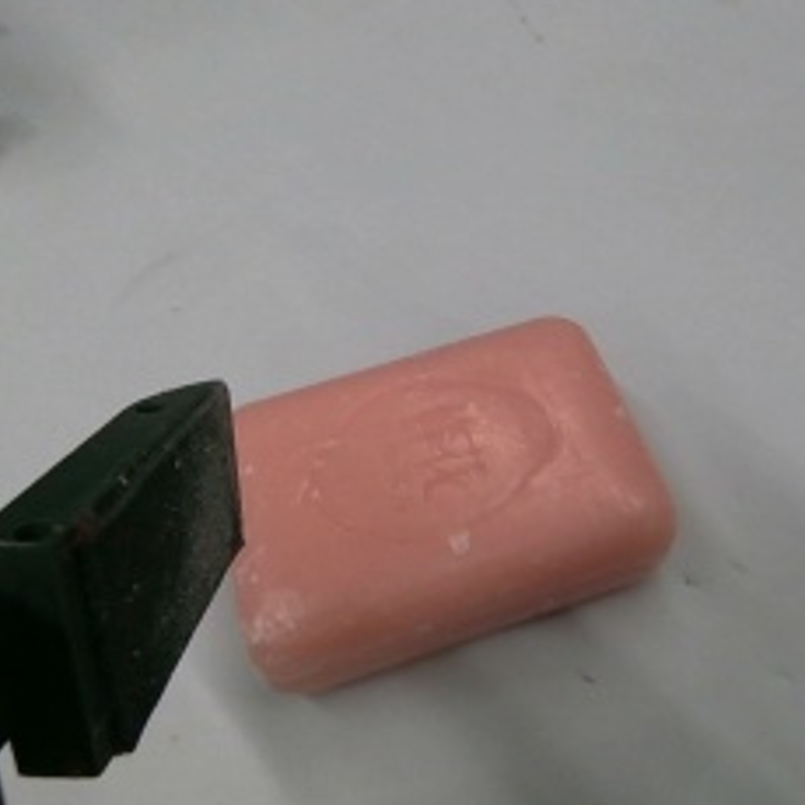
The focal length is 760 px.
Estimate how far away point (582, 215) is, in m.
0.209
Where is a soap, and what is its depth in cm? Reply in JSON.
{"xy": [453, 491], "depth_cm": 13.2}
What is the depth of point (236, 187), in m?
0.228
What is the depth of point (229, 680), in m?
0.144
